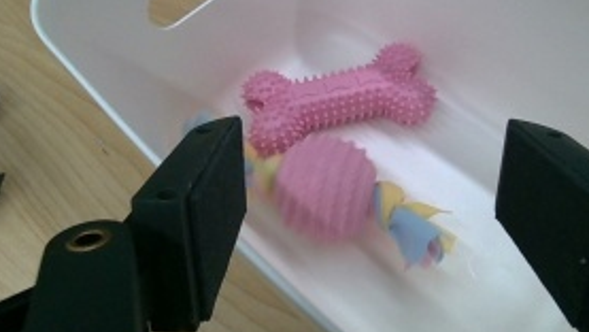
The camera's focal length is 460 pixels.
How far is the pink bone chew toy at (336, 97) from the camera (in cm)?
28.1
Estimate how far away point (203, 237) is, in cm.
7.5
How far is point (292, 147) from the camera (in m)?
0.26
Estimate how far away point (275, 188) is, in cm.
25.8
